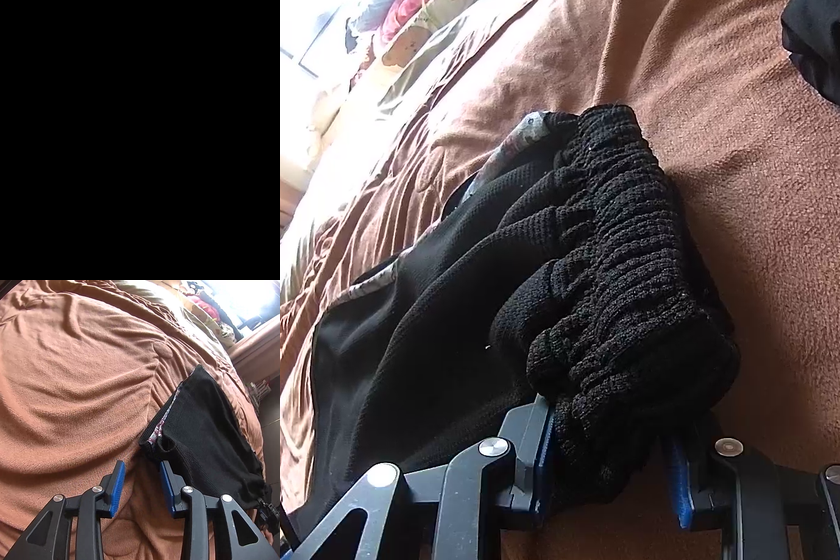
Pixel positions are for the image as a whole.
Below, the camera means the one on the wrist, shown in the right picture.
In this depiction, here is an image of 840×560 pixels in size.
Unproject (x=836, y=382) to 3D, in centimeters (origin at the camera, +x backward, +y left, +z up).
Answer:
(-9.1, -8.1, -3.1)

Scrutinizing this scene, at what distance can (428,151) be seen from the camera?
0.428m

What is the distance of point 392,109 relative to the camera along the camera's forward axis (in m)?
1.086

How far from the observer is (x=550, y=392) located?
0.098 meters

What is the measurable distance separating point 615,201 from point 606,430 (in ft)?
0.227

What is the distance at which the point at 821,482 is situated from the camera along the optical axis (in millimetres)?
57

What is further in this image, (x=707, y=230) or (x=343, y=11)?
(x=343, y=11)

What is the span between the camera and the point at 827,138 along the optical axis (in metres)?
0.123

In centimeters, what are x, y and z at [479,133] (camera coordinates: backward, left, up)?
(-34.7, 7.8, 13.8)

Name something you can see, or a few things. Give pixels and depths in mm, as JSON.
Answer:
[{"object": "pants", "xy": [613, 260], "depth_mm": 104}]

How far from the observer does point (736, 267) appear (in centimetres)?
13.2

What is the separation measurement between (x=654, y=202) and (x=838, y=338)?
7.1 cm

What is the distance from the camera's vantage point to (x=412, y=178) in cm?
41.7

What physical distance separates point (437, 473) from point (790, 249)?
128 millimetres

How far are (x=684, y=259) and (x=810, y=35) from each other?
10.5cm

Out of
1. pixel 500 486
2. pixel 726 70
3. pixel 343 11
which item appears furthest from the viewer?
pixel 343 11

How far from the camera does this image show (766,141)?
14.4 centimetres

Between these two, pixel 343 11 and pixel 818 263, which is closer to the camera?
pixel 818 263
